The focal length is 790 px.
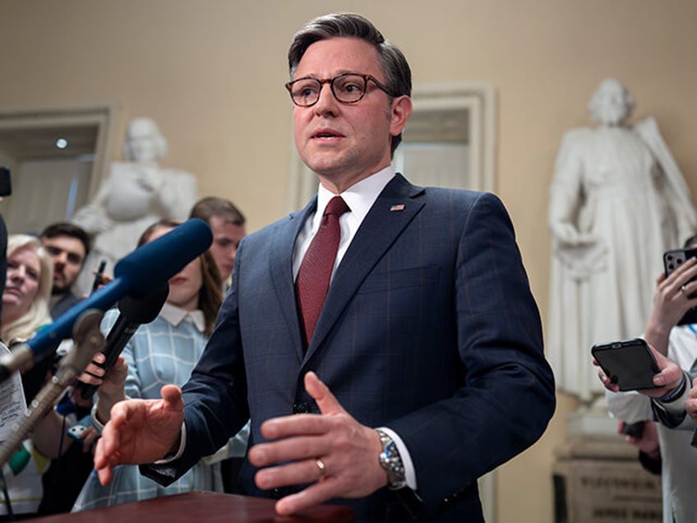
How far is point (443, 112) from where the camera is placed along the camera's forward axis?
653 centimetres

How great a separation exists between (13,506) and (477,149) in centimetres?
460

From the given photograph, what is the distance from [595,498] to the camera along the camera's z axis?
493 cm

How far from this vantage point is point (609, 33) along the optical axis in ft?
20.9

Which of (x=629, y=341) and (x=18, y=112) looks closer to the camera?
(x=629, y=341)

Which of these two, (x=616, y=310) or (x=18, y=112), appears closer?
(x=616, y=310)

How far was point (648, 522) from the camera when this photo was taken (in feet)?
15.6

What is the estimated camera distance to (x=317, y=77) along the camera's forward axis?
1621mm

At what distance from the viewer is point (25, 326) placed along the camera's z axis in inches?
124

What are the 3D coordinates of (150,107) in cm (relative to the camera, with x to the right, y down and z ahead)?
(-177, -138, 707)

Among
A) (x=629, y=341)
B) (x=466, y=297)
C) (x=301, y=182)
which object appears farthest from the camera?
(x=301, y=182)

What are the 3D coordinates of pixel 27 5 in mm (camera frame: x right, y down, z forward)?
(-3079, -2456, 7598)

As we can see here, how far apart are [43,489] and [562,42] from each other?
532 cm

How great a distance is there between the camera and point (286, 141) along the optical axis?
6.74 metres

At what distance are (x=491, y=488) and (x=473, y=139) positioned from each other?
2.70 meters

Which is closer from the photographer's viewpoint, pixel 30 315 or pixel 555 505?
pixel 30 315

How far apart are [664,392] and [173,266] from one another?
1596 millimetres

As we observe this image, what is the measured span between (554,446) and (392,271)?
15.0ft

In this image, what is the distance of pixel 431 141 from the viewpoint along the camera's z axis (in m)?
6.93

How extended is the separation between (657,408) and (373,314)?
1230 millimetres

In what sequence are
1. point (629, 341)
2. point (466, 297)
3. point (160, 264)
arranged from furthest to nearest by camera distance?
point (629, 341) > point (466, 297) > point (160, 264)

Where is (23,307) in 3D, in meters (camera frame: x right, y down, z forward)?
(-1.33, 0.19, 3.23)

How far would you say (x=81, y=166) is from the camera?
7.48 m
